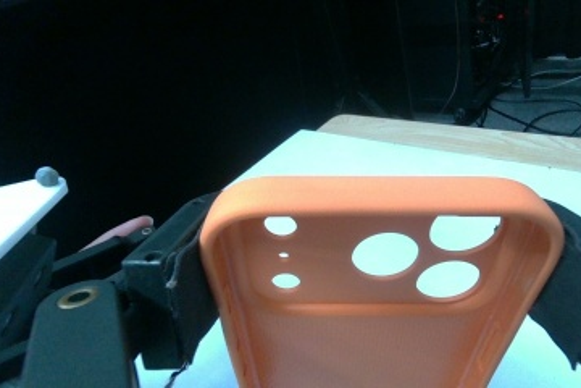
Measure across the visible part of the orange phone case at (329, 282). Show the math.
True size ≈ 7.3 cm
Opposite edges: (208, 282), (544, 282)
Size in pixels = 544 - 208 = 336 px
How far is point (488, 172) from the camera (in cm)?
39.7
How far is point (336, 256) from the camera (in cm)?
8.2
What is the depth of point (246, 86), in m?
1.204
